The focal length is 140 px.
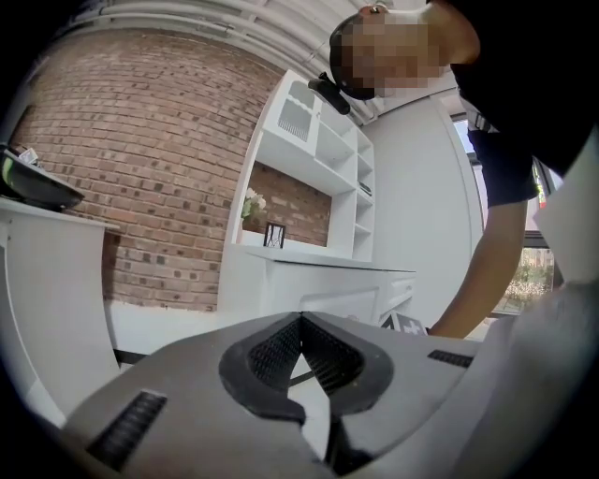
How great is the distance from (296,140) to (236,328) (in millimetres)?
801

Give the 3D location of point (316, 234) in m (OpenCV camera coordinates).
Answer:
(0.137, -0.031, 1.187)

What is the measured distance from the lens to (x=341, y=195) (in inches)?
42.70

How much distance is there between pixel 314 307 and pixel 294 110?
949 mm

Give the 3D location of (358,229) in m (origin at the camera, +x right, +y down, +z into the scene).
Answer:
(0.459, -0.066, 1.063)

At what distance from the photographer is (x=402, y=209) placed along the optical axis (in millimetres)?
1208

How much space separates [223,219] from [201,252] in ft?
0.724

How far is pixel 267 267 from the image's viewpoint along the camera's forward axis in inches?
8.14

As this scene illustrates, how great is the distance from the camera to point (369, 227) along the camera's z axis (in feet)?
3.775

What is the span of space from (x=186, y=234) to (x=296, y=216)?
2.391 ft

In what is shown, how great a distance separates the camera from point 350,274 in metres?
0.301

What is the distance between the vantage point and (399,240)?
1197 millimetres

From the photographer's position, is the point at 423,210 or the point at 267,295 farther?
the point at 423,210

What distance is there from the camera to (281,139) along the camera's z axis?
2.005 feet

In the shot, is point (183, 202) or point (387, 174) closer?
point (183, 202)

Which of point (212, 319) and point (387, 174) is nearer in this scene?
point (212, 319)

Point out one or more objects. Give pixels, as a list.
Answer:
- brick wall (140, 186)

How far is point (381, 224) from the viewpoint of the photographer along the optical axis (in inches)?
53.66
